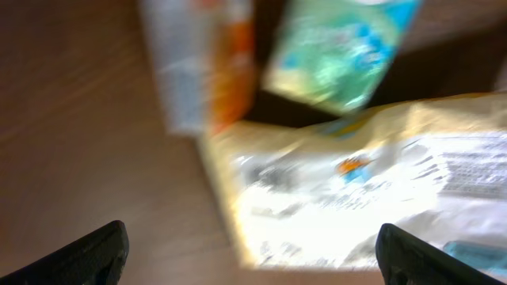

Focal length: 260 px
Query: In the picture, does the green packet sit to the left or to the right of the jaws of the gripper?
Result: Right
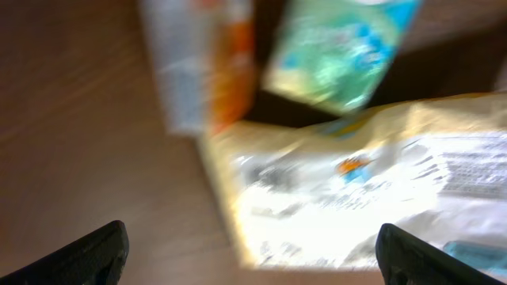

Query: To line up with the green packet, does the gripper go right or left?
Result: Right
